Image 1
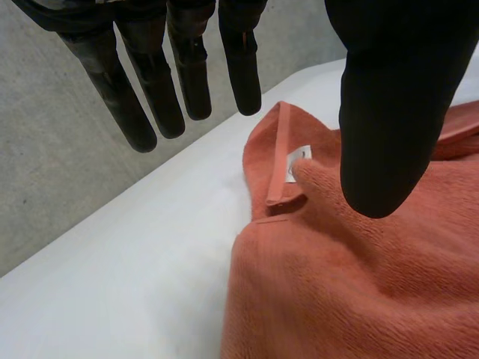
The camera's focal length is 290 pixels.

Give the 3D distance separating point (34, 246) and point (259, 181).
Roughly 0.525 m.
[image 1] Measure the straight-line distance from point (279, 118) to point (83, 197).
roughly 0.491 m
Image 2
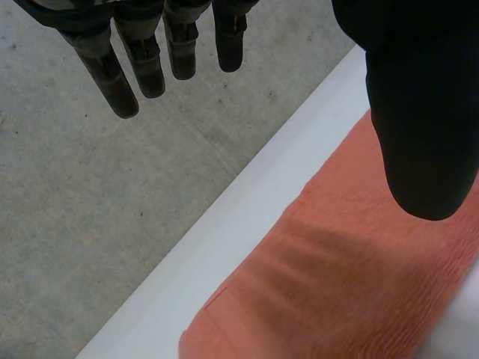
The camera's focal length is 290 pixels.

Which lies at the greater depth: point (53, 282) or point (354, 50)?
Probably point (354, 50).
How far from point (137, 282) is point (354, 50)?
~0.784 m
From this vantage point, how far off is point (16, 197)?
0.543 m from the camera.
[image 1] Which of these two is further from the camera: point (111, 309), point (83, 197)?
point (83, 197)
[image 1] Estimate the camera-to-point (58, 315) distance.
About 0.374 m.
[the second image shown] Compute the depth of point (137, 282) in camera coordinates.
Its depth is about 0.617 m.
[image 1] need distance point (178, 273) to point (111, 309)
Somewhere around 0.089 m.
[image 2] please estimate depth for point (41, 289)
Close to 0.557 m.
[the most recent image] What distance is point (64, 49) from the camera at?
About 0.574 m.
